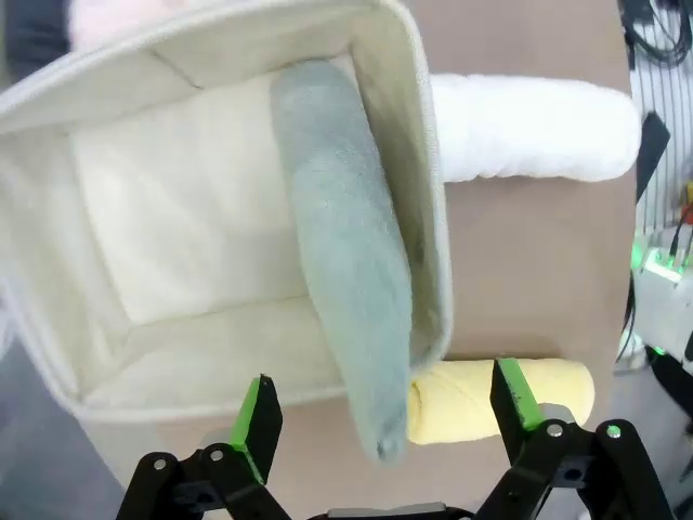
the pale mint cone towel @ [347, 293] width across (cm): 6
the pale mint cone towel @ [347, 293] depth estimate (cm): 20
